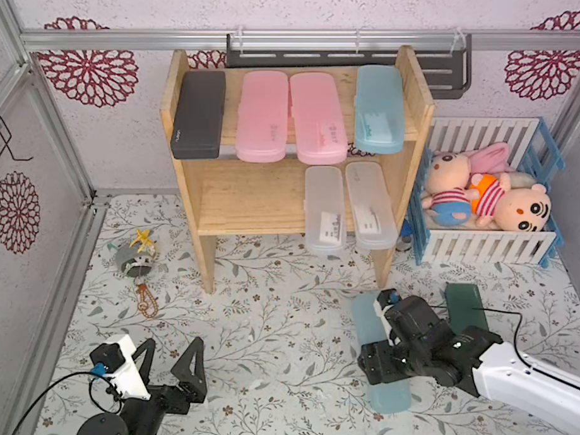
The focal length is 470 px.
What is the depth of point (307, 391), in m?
0.901
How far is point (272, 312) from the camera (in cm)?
101.2
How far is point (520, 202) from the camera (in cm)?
101.8
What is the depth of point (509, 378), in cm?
55.0
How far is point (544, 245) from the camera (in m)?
1.040
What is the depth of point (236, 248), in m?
1.124
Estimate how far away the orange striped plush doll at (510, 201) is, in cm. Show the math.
Opposite edges: (510, 172), (510, 230)
True size: about 13.6 cm
Size in the image = 230 - 172 = 58 px
Distance = focal length * true size / size in the image = 470 * 13.6 / 58 = 110.2 cm
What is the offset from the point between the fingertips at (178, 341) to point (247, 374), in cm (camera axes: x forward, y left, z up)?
20.3, -8.7, -11.0
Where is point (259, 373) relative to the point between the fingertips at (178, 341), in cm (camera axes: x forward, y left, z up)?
20.6, -11.1, -10.9
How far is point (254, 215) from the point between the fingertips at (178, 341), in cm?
29.4
